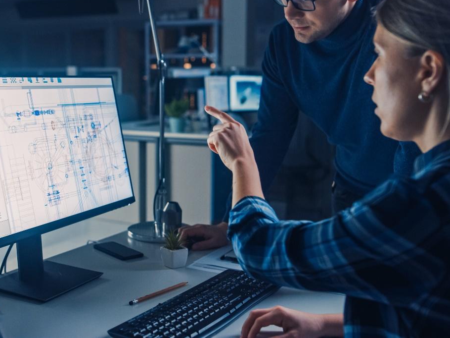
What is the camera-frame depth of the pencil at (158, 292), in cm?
112.5
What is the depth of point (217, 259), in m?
1.345
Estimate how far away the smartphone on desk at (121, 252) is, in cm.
143.9
